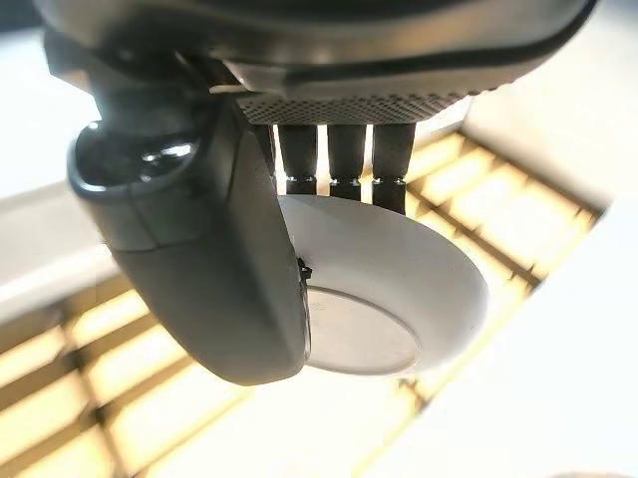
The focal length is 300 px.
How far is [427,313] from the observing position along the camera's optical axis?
12.6 centimetres

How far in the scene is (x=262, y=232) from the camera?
66 millimetres

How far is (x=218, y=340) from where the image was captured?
0.244 ft

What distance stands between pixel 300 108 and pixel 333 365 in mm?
146

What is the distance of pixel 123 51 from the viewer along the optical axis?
0.157 feet

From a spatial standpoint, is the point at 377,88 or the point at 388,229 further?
the point at 388,229

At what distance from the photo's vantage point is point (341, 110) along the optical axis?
0.249 feet

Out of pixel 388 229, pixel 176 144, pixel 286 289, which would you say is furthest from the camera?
pixel 388 229

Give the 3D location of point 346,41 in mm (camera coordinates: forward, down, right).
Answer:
(50, -35, 5)

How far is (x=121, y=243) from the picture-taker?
0.187ft

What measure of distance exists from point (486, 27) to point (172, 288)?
0.074 metres

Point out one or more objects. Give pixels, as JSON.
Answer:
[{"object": "plate", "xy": [390, 292]}]

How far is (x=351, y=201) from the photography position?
113 millimetres

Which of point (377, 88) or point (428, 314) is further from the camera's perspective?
point (428, 314)

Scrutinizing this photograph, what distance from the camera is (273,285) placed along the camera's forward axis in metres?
0.071

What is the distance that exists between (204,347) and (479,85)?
0.086 m

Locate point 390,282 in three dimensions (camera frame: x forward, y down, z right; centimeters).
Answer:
(11.7, 1.3, 2.8)

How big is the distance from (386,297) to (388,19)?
0.093 meters
